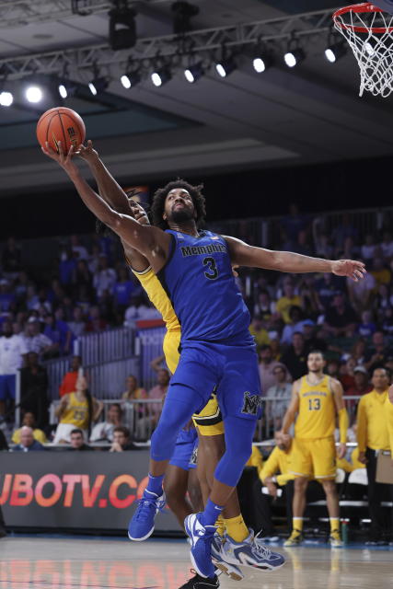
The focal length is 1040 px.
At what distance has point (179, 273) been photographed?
7039mm

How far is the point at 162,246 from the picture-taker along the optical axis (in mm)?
7055

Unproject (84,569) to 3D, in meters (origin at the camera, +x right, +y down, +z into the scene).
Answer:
(-1.05, 2.57, 9.73)

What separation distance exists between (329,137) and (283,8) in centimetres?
654

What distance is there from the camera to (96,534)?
46.5ft

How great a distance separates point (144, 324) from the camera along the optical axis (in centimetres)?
2114

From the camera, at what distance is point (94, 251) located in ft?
82.1

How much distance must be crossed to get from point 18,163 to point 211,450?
19.1 m

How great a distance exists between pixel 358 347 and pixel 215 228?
6767 mm

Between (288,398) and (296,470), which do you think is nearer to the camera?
(296,470)

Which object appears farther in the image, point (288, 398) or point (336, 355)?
point (336, 355)

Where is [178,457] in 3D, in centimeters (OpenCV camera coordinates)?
(-15, 133, 851)

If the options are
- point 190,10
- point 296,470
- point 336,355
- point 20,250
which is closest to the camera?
point 296,470

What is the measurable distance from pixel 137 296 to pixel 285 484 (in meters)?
9.33

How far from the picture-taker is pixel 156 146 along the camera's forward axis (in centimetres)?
2386

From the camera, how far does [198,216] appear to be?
779 centimetres

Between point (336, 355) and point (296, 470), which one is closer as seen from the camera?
point (296, 470)

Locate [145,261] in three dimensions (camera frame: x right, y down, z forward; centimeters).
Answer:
(-35, -23, 729)

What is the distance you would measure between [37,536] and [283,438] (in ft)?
12.2

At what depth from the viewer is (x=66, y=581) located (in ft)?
28.2

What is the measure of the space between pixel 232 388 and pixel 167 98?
13.3 m

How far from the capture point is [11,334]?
68.2 ft

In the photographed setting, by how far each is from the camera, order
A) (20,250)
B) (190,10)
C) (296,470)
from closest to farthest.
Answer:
1. (296,470)
2. (190,10)
3. (20,250)
